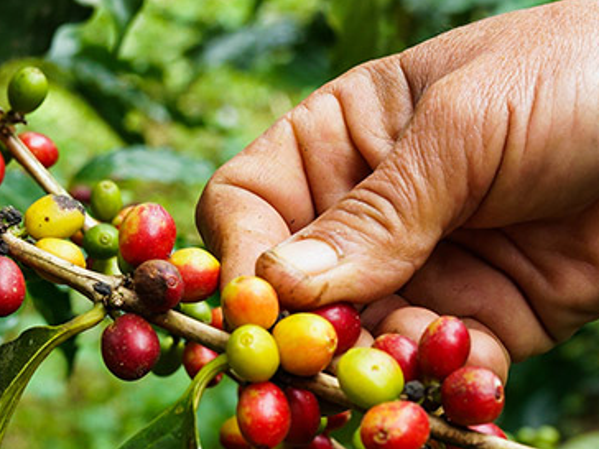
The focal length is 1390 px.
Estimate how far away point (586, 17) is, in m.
0.40
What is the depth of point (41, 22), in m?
0.52
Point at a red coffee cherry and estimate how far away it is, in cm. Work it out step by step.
Position in the image: (262, 415)
Edge pixels: (257, 384), (269, 448)
Span in the image = sqrt((269 - 257)^2 + (448 - 384)^2) = 65 px
Real span: about 1.5 cm
Depth = focal length * real span / span in the image = 1390 * 1.5 / 65 = 32.1 cm
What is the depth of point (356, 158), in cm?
44.9
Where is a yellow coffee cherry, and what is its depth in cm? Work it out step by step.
Position in the image: (305, 342)
Edge pixels: (293, 314), (316, 374)
Span in the image = sqrt((316 - 293)^2 + (374 - 314)^2) = 64 px
Real span: about 1.5 cm
Depth = focal length * real span / span in the image = 1390 * 1.5 / 64 = 32.6 cm
